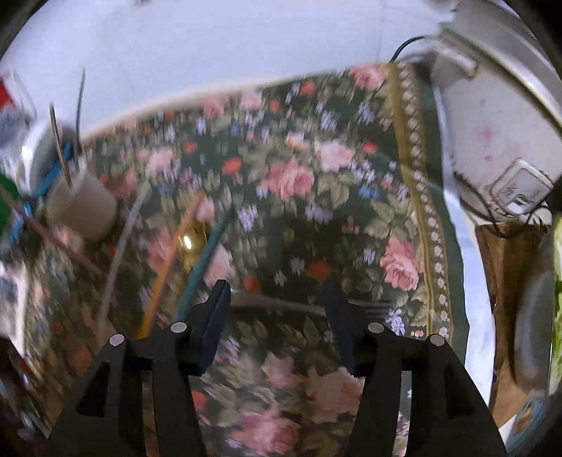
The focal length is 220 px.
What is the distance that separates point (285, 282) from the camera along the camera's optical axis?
0.636 feet

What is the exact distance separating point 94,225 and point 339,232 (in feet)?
1.043

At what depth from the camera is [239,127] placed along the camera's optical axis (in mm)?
308

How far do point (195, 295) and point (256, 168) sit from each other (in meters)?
0.167

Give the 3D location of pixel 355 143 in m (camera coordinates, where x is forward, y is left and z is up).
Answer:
(0.274, -0.115, 0.126)

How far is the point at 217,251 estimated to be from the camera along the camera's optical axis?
21.7 cm

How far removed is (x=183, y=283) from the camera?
21.1 centimetres

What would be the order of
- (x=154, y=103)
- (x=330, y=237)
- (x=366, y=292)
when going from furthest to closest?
1. (x=154, y=103)
2. (x=330, y=237)
3. (x=366, y=292)

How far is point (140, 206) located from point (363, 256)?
0.289 metres

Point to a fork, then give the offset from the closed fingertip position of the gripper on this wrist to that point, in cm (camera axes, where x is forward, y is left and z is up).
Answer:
(281, 303), offset (5.7, -0.5, -2.7)

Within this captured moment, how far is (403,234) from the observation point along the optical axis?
0.690 feet

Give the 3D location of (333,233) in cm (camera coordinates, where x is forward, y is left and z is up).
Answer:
(21.4, -5.9, -0.1)

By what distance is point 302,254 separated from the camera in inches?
8.06

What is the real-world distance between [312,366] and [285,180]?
0.201m

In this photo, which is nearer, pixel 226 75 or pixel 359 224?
pixel 359 224

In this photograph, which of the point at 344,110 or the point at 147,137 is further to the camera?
the point at 147,137

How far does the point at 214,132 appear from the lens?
0.308 metres

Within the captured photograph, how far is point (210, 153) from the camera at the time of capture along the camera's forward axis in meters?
0.288
